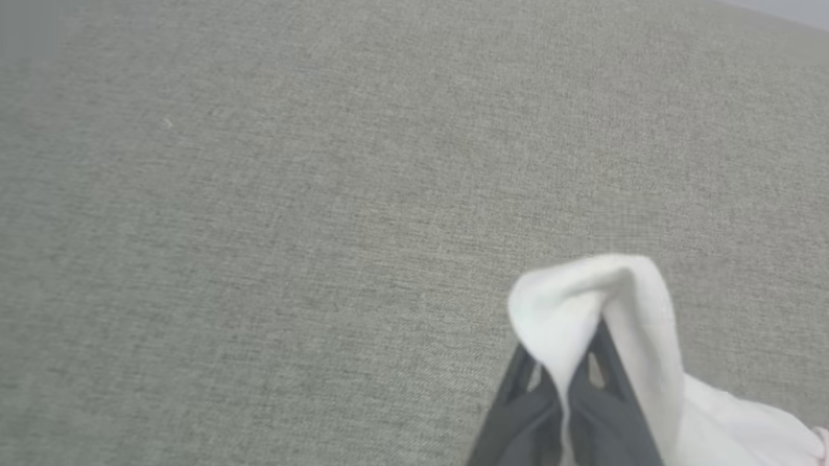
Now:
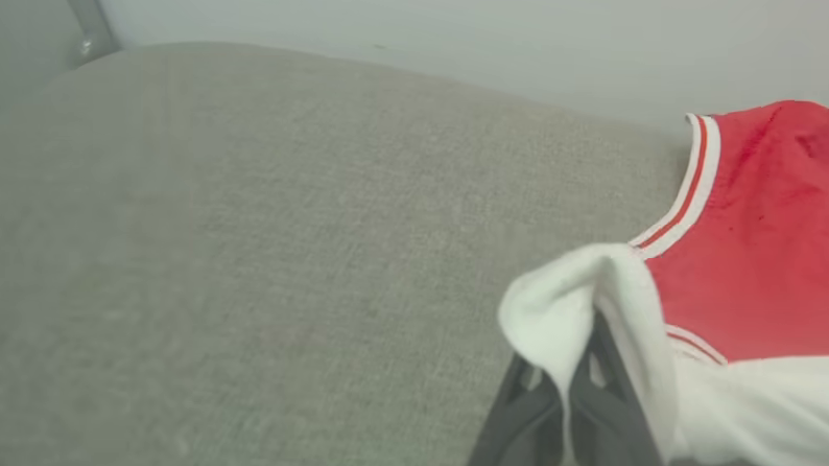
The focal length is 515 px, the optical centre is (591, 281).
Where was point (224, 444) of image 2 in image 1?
[199, 125]
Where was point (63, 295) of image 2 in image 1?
[65, 46]
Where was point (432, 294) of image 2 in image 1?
[357, 48]
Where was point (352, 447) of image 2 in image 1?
[294, 129]
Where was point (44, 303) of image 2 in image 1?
[51, 50]
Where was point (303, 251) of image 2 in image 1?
[252, 20]
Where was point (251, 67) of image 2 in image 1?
out of view
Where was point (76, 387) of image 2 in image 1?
[84, 95]
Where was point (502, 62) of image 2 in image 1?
out of view
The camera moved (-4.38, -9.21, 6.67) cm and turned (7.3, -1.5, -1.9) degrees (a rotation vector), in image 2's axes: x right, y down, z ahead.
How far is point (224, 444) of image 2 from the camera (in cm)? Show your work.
Same point in image 1: (199, 125)
Lens distortion: too large to triangulate
Depth by eye ≈ 15.2 cm
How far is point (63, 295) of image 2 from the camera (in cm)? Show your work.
Same point in image 1: (65, 46)
Lens distortion: too large to triangulate
Depth by eye ≈ 17.7 cm
